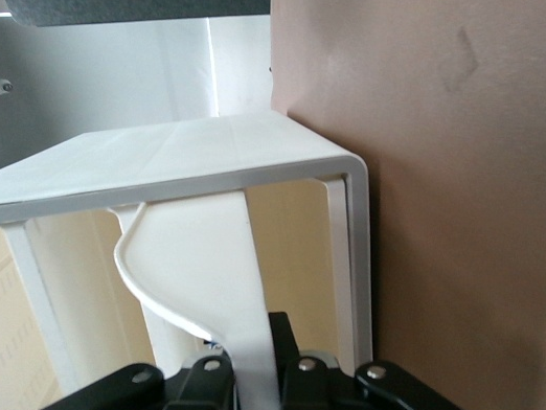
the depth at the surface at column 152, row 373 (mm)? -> 114 millimetres
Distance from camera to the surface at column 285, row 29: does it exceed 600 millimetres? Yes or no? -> no
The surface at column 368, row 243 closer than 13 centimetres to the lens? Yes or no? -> no
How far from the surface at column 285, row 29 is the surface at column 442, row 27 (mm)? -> 378 millimetres
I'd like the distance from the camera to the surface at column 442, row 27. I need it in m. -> 0.171 metres
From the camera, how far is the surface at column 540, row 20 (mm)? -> 119 millimetres
